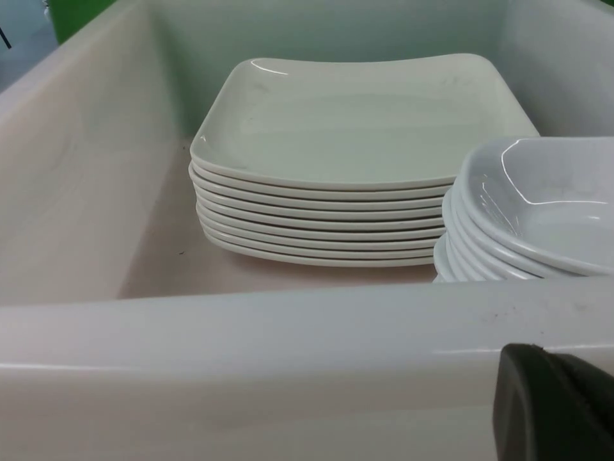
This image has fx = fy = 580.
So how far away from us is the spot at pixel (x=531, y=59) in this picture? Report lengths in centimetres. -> 51 centimetres.
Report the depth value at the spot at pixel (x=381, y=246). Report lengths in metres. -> 0.36 metres.
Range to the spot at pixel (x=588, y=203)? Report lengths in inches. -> 10 inches.
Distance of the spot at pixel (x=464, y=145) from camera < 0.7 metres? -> Yes.
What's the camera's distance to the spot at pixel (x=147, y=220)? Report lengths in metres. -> 0.45 metres.
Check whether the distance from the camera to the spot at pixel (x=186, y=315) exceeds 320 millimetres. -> No.
